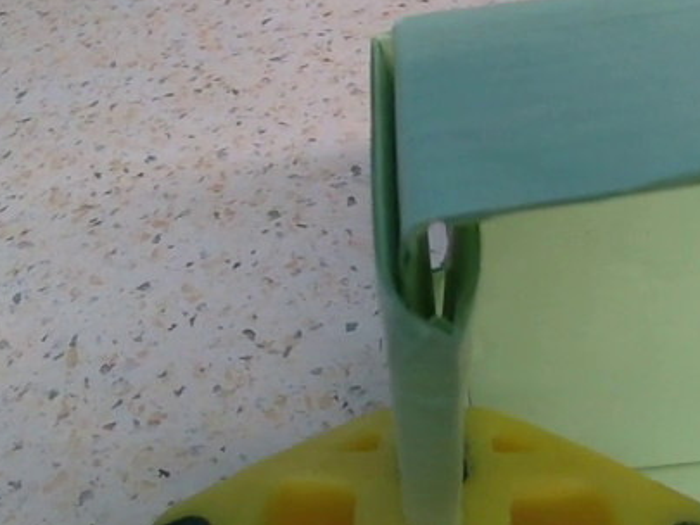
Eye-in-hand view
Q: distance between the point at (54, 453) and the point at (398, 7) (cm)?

It comes to 17.8 centimeters.

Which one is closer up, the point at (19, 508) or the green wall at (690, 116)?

The green wall at (690, 116) is nearer.

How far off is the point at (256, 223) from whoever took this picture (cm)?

About 19.3 centimeters.

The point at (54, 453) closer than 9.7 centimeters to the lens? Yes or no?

No

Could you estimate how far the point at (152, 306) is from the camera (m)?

Maybe 0.184 meters.

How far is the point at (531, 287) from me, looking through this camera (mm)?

It's roughly 93 millimeters from the lens.

